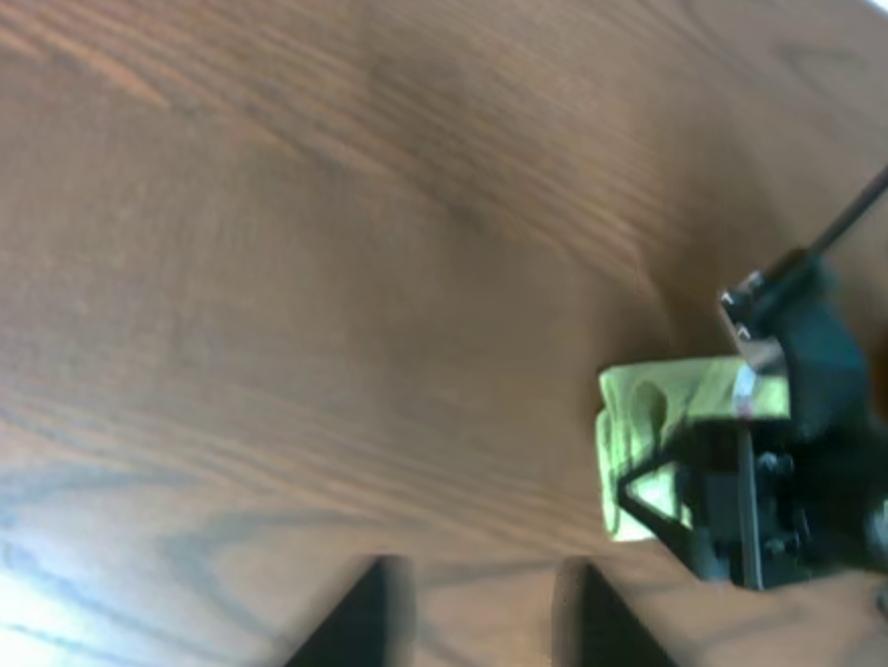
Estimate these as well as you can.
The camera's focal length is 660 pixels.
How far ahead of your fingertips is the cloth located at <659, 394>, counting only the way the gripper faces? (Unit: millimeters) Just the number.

302

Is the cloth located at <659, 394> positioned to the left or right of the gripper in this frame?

right

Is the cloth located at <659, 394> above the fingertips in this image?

yes

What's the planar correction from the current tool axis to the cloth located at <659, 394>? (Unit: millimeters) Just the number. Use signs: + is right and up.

118, -138

